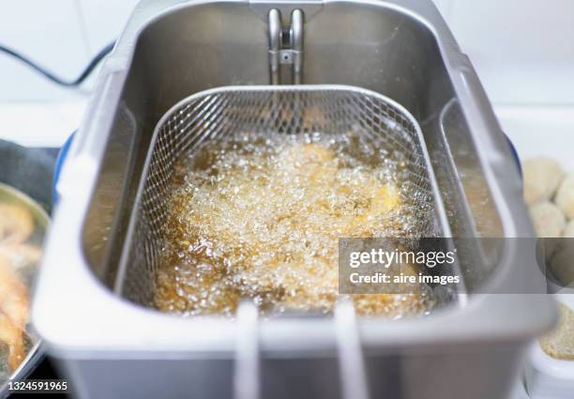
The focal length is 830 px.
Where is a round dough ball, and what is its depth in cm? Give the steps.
Location: (540, 179)
Edge pixels: (531, 204), (549, 159)
Apparent size = √((549 - 531)² + (204 - 159)²) = 48 px
Physical size ≈ 3.0 cm
Depth = focal length · physical size / apparent size = 830 · 3.0 / 48 = 51.9 cm
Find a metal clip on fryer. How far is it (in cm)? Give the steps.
Location: (285, 48)
Edge pixels: (278, 9), (285, 84)
Apparent size = √((285 - 278)² + (84 - 9)²) = 75 px
Physical size ≈ 4.0 cm
Depth = focal length · physical size / apparent size = 830 · 4.0 / 75 = 44.3 cm
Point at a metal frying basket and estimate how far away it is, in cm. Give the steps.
Location: (270, 119)
Edge pixels: (141, 187), (414, 119)
Apparent size = √((414 - 141)² + (187 - 119)²) = 281 px
Physical size ≈ 15.4 cm
Depth = focal length · physical size / apparent size = 830 · 15.4 / 281 = 45.5 cm
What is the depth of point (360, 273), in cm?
40.2
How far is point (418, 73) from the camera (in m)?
0.44
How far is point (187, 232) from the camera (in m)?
0.42
